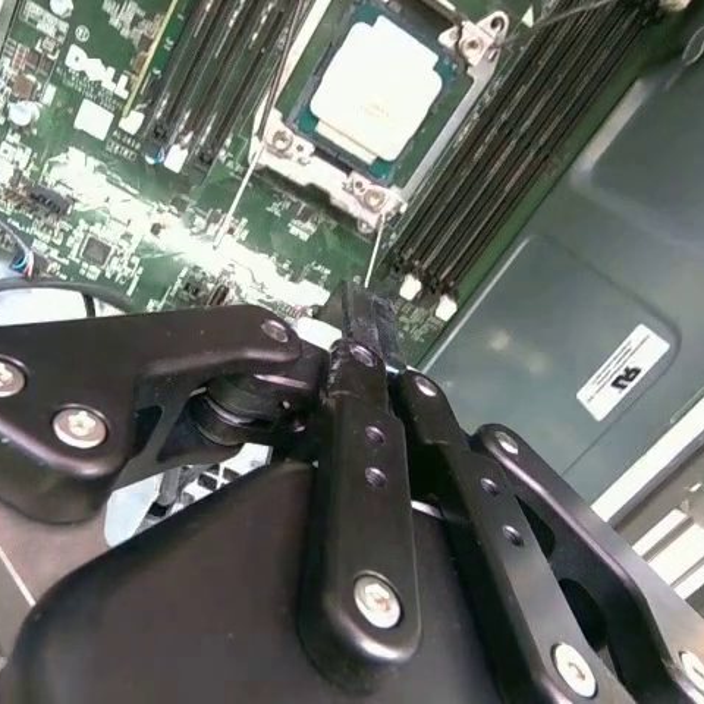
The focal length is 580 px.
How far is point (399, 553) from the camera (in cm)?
7.0
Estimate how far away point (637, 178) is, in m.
0.219
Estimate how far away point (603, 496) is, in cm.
15.0
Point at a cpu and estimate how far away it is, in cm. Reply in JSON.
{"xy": [377, 84], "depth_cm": 23.3}
